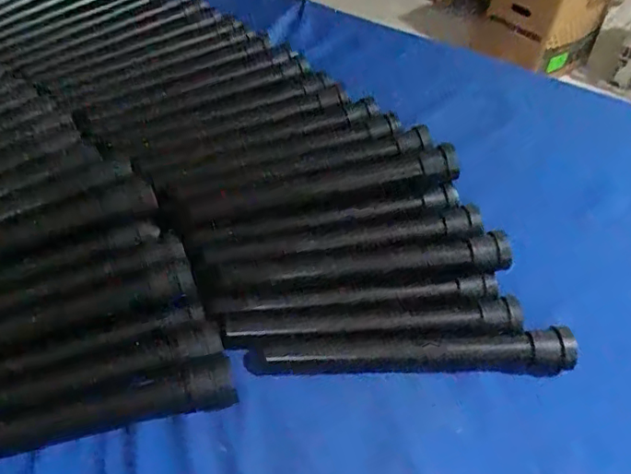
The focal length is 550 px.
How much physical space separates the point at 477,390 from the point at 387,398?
7.1cm

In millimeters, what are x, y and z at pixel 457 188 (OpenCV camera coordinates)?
(130, -44, 508)

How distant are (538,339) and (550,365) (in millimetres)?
22

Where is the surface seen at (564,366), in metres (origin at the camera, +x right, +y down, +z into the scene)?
(0.198, 0.103, 0.440)

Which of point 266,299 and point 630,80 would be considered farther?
point 630,80

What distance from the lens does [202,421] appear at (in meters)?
0.418

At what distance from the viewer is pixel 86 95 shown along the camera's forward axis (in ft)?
2.009

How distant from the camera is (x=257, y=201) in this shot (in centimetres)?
49.2

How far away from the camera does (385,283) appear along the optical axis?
48.0 cm

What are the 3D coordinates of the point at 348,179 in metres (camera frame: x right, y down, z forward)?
(0.030, -0.053, 0.508)

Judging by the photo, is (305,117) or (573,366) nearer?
(573,366)

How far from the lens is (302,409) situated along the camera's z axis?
1.392 ft

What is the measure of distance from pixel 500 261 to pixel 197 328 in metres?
0.264

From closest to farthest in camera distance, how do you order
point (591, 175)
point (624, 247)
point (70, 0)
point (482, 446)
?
point (482, 446) < point (624, 247) < point (591, 175) < point (70, 0)

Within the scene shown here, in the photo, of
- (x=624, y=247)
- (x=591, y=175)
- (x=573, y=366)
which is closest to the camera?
(x=573, y=366)

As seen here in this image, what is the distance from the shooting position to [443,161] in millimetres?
512

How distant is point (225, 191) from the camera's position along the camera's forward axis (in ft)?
1.625

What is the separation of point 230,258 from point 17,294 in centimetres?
17.1

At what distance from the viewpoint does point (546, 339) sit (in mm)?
445

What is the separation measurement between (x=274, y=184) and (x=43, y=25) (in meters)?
0.427

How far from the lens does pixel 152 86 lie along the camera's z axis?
61.8 cm

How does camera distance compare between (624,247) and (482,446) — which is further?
(624,247)

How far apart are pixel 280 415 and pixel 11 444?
7.59 inches
